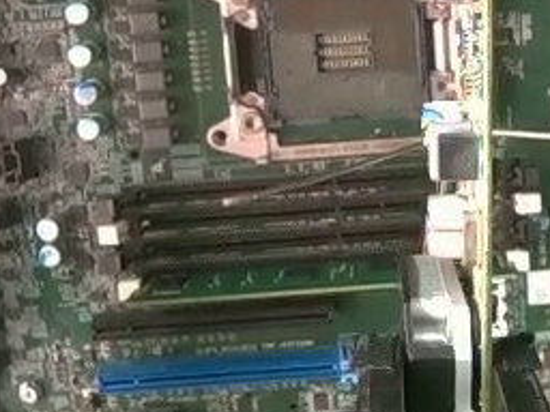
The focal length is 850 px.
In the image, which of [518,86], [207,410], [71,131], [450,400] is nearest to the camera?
[450,400]

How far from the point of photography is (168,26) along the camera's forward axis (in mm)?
306

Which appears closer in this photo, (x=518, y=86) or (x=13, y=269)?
(x=518, y=86)

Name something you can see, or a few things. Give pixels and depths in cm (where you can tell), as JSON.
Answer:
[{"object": "empty CPU socket", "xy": [329, 48], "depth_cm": 30.0}, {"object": "gpu", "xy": [458, 230]}]

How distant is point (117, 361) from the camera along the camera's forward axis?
0.340 meters

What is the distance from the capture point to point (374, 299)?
1.058 feet

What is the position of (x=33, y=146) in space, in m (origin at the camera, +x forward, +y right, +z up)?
(0.324, -0.087, 0.022)

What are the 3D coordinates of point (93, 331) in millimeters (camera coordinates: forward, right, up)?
(336, -66, -46)

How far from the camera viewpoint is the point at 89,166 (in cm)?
32.3

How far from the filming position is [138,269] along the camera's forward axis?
1.043 feet

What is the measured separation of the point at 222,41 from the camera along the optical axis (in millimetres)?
304

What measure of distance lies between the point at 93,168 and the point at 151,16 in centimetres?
6.1

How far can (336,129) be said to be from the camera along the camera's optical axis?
308 millimetres

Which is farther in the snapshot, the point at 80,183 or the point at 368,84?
the point at 80,183

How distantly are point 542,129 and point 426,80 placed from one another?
47 millimetres

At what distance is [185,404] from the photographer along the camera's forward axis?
34.2 centimetres

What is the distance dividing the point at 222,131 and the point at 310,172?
35 mm

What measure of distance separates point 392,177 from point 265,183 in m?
0.046
